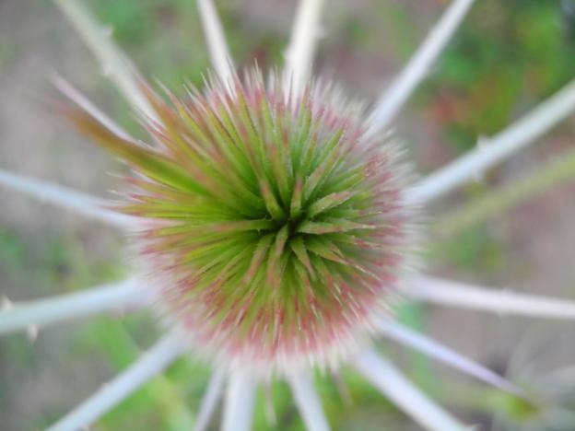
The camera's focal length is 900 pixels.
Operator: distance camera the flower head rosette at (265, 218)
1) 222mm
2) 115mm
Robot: 2
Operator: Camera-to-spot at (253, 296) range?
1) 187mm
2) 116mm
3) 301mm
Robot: 2
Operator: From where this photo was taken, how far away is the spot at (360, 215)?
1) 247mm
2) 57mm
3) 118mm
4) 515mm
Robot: 3
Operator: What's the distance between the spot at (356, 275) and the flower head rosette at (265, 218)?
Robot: 15mm
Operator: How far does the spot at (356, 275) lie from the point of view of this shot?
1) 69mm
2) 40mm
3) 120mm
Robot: 3
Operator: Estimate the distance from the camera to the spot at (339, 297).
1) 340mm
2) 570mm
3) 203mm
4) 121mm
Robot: 4
